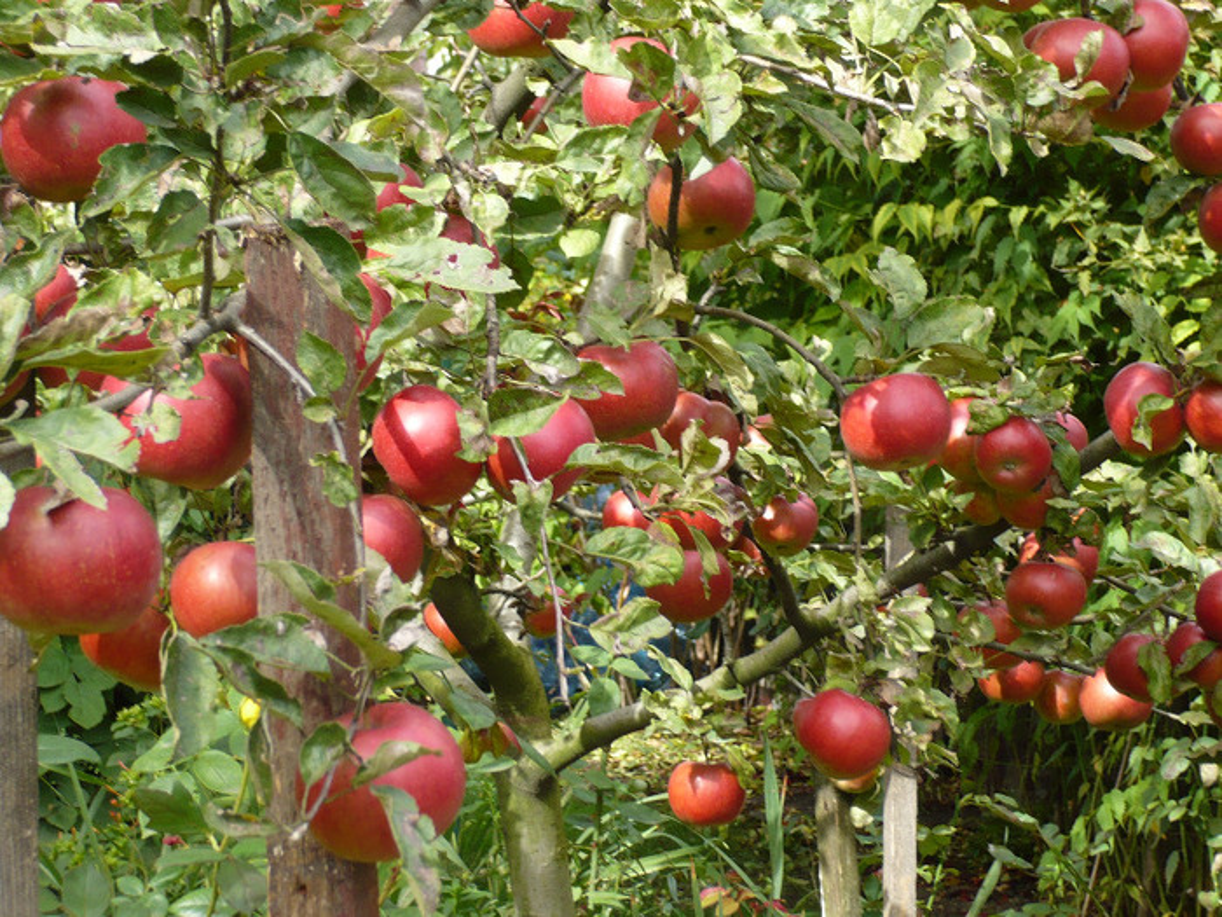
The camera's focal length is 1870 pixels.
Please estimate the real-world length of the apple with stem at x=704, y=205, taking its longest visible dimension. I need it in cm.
7.5
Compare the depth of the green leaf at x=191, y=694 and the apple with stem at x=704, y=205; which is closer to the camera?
green leaf
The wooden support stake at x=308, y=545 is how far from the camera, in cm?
97.7
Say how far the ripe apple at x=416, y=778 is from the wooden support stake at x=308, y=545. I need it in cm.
14.3
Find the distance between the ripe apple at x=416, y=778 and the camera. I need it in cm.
91.2
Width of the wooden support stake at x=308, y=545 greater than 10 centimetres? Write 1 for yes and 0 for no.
0
